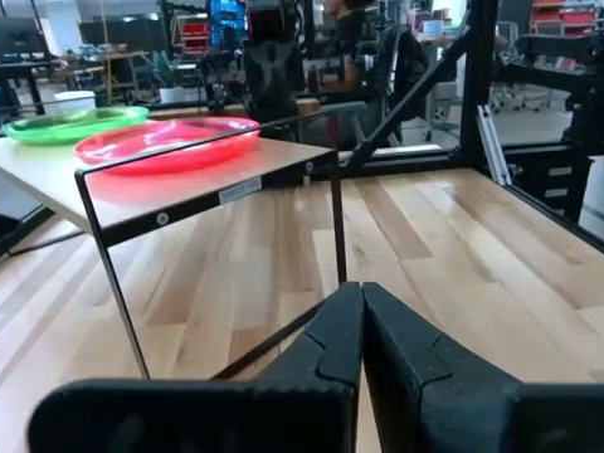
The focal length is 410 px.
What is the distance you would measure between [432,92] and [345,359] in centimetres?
74.8

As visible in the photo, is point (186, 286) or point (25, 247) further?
point (25, 247)

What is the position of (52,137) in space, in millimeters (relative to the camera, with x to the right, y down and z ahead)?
(-267, -95, 452)

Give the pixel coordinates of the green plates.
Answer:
(74, 123)

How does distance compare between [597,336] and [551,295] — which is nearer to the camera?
[597,336]

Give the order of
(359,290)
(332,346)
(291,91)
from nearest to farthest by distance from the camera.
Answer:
(332,346) < (359,290) < (291,91)

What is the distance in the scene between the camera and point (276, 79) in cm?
49.3

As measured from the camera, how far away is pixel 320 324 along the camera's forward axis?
0.08 m

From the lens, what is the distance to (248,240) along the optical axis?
54.3 centimetres

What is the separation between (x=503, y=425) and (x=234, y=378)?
12.31 inches

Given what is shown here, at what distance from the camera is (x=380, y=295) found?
0.09 metres

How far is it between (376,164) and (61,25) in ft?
16.50

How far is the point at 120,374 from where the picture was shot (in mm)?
341

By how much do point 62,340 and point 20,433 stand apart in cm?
10.2

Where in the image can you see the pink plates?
(167, 139)

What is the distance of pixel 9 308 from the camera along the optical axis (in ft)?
1.46

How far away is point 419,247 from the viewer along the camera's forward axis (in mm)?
489

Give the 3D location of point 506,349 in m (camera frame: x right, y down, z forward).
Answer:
(0.168, 0.101, 0.323)

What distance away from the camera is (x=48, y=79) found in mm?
4555
